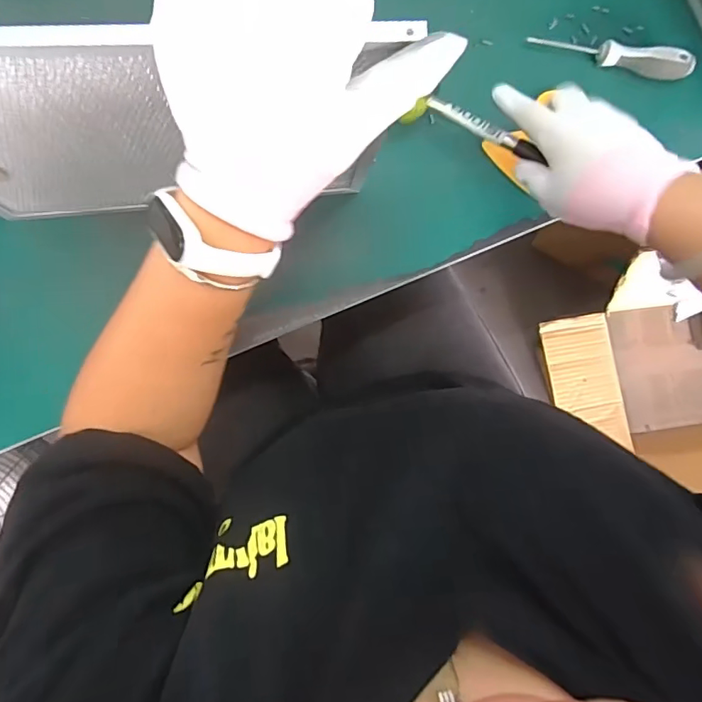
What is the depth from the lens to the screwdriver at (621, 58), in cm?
49.7
